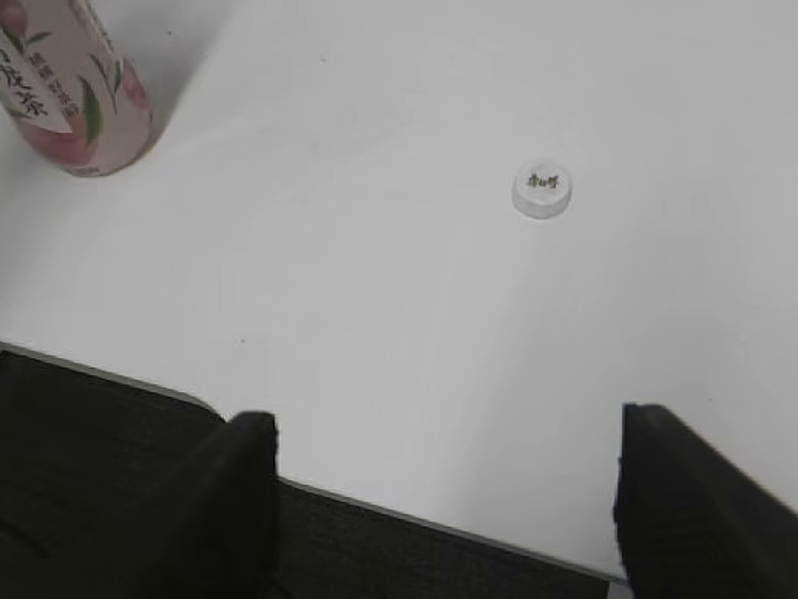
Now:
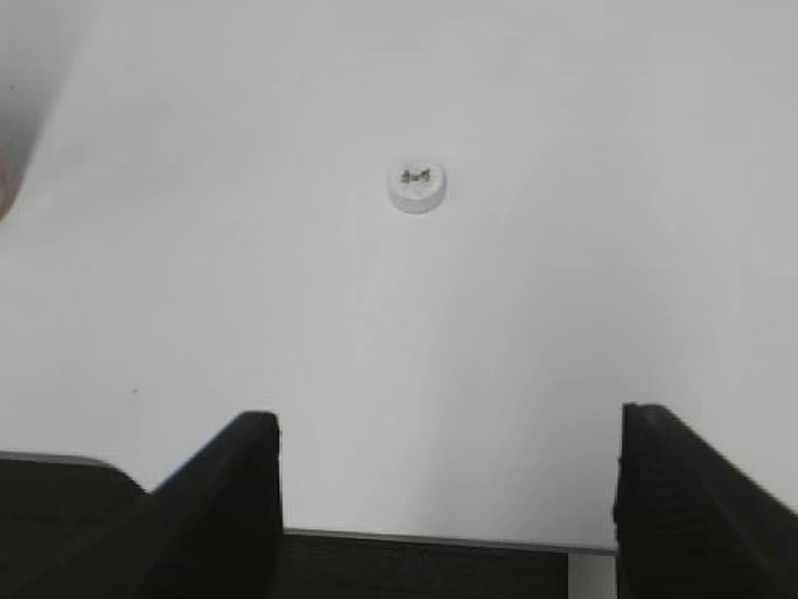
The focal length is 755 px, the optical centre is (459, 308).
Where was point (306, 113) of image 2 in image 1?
[444, 101]
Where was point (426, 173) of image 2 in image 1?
[554, 180]
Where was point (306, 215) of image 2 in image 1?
[427, 201]
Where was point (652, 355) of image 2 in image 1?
[756, 406]
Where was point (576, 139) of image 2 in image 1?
[713, 170]
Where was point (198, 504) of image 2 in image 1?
on the gripper
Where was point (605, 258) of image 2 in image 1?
[724, 297]
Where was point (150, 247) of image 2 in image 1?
[274, 207]
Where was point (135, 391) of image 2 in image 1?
[238, 343]
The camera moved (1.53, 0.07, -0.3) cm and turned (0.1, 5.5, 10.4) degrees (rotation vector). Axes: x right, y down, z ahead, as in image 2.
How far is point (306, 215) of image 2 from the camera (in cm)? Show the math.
Same point in image 1: (427, 201)
Lens distortion: small
With the camera's turn undone = (427, 201) rotated by (-0.1, -5.5, -10.4) degrees = (335, 215)
Parallax in x = 335 − 306 = 29 px
Pixels from centre = 335 − 459 = -124 px
Depth = (focal length × move right − pixels from centre × move ahead) / parallax = (755 × 1.53 − (-124) × (-0.3)) / 29 = (1155.15 − 37.2) / 29 = 1117.95 / 29 = 38.6 cm
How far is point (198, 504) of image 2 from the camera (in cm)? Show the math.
Same point in image 1: it moves with the camera, so can't triangulate
Estimated depth ≈ 8.8 cm
